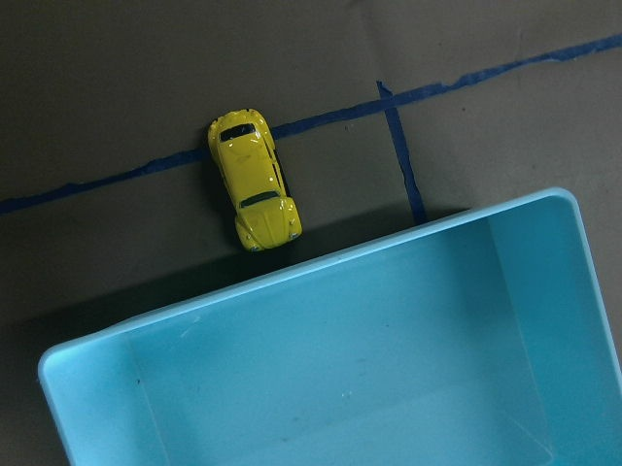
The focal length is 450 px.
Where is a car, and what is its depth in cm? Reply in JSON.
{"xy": [240, 141], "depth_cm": 31.6}
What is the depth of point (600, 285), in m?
0.372
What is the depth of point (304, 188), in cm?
35.4
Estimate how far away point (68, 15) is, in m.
0.340
